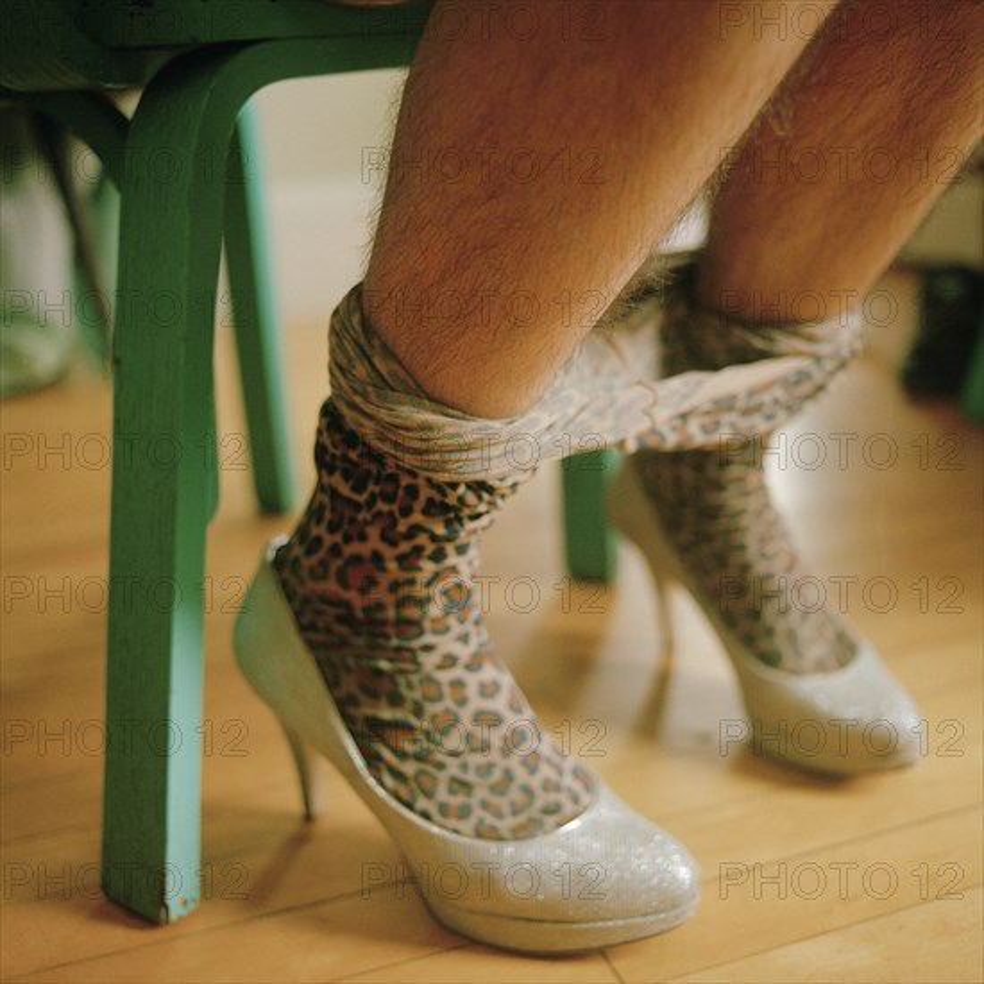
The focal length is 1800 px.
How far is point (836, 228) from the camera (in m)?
0.93
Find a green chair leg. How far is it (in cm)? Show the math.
Position in the image: (181, 475)
Edges: (131, 904), (210, 52)
Apparent span = sqrt((210 - 131)**2 + (904 - 52)**2) = 856 px
Physical span ~ 40.5 cm
Depth = focal length * physical span / apparent span = 1800 * 40.5 / 856 = 85.2 cm
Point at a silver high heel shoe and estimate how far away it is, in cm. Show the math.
Position in the image: (489, 877)
Edges: (235, 648), (650, 934)
Apparent span = sqrt((650 - 235)**2 + (934 - 648)**2) = 504 px
Physical span ~ 24.3 cm
Depth = focal length * physical span / apparent span = 1800 * 24.3 / 504 = 86.8 cm
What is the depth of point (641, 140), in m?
0.74
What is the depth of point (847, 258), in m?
0.93
